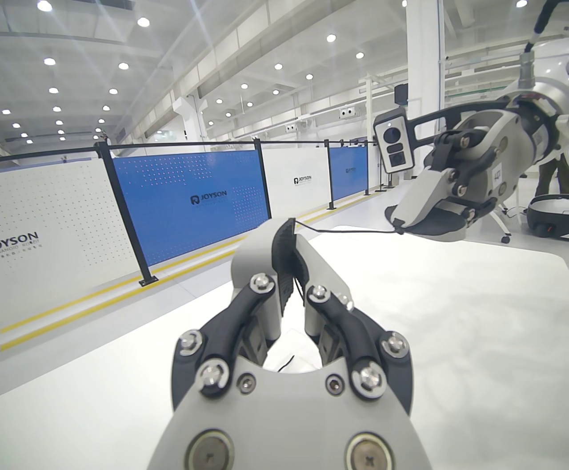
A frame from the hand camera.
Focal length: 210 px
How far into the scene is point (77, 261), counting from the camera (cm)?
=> Approx. 152.6 cm.
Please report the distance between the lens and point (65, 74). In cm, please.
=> Approx. 345.0 cm.
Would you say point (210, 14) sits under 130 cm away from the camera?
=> No.
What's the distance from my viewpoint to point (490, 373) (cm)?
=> Approx. 22.0 cm.
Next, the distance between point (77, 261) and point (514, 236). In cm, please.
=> Approx. 360.1 cm.
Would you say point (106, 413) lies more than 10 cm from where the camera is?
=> Yes.
